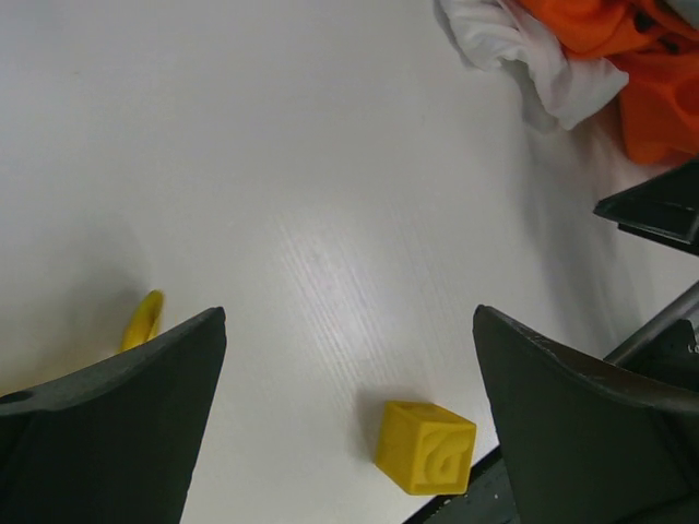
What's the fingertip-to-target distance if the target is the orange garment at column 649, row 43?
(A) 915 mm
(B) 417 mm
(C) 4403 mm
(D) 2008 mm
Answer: B
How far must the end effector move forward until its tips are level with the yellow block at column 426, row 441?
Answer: 18 mm
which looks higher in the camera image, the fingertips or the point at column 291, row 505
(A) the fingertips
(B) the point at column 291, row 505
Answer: A
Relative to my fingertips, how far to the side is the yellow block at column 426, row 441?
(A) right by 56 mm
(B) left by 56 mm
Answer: A
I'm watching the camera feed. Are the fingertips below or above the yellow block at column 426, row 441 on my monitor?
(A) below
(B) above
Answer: B
